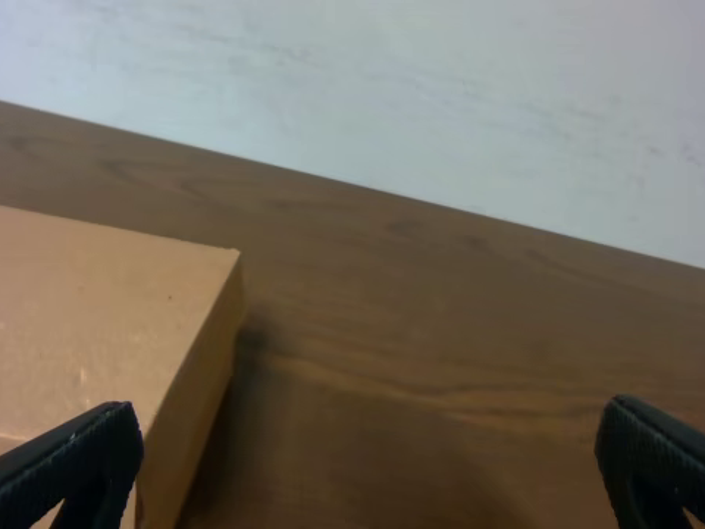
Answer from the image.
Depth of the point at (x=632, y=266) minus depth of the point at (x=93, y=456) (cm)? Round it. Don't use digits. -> fifty centimetres
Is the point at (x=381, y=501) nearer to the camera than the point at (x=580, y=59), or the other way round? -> the point at (x=381, y=501)
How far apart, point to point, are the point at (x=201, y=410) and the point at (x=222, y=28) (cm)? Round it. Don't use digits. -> forty-six centimetres
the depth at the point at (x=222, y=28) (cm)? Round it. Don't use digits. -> fifty-three centimetres
